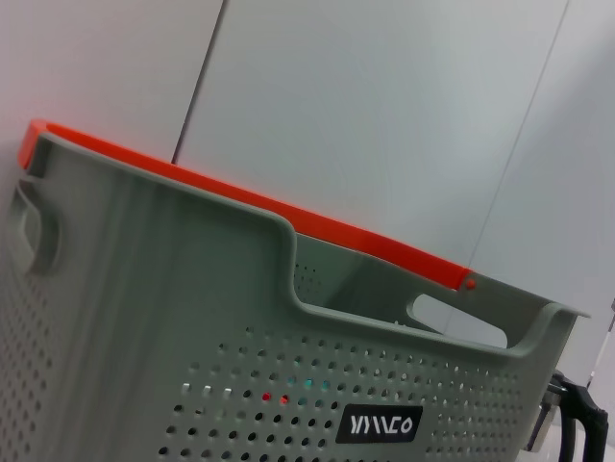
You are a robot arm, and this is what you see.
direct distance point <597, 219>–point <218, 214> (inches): 31
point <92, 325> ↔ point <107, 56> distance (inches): 11
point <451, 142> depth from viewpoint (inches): 26
